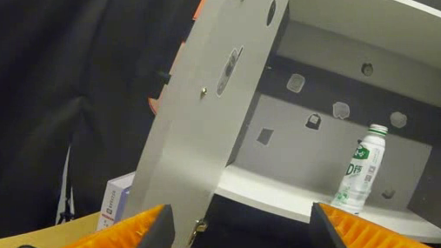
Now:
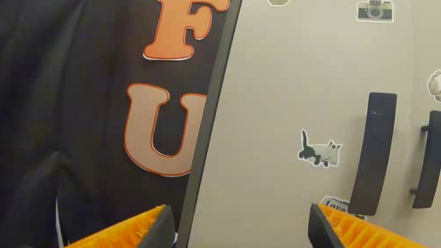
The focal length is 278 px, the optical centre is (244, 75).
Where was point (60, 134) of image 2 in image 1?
[86, 81]
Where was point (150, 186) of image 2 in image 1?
hidden
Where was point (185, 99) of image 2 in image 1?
hidden
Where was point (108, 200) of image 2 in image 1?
[120, 149]
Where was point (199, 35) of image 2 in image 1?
hidden
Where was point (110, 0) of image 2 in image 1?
out of view
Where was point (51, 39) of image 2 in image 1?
out of view
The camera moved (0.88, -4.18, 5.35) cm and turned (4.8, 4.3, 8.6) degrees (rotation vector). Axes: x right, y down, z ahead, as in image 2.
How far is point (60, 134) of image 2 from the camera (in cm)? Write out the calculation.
In image 1: (86, 81)
Lens distortion: too large to triangulate
Depth ≈ 77.4 cm
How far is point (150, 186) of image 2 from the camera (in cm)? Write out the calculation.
In image 1: hidden, so can't triangulate
Depth ≈ 78.9 cm
